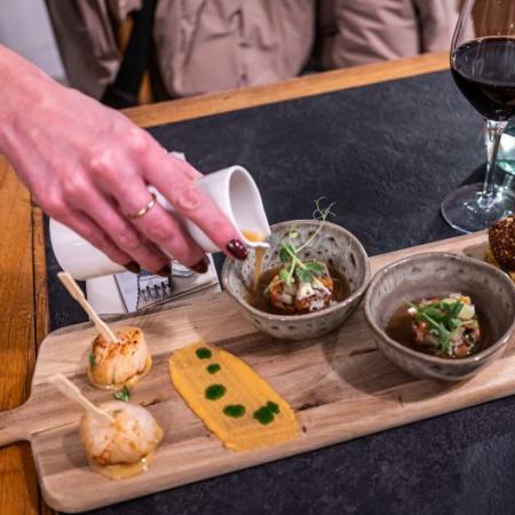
Side to side, the width of the scallop on skewer at [112, 348] is about 0.04 meters.
Side to side, the width of the microgreens garnish at [293, 251] is about 0.03 meters.
The real width of the seared scallop at [120, 438] is roughly 0.04 meters.
The direct distance between the gray ceramic bowl at [441, 283] and the microgreens garnish at [293, 251] works out to 0.10 meters.
